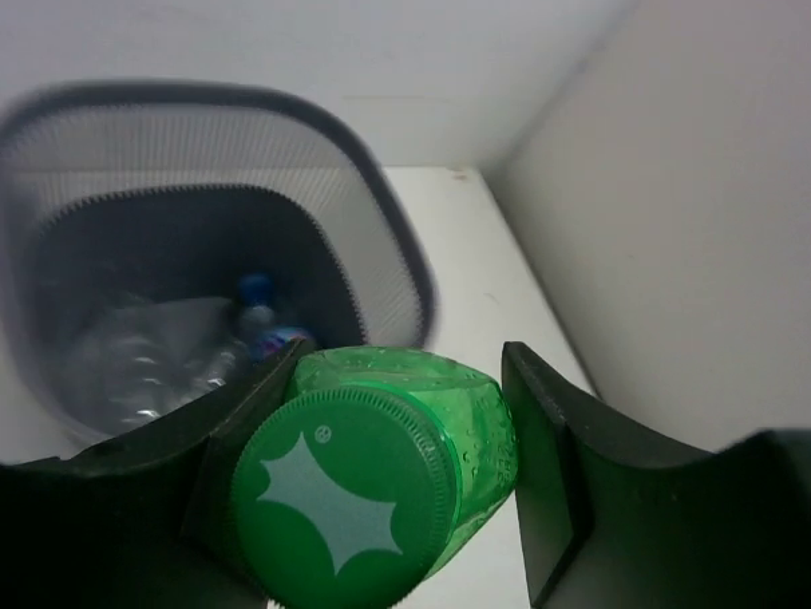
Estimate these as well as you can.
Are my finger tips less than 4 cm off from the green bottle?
no
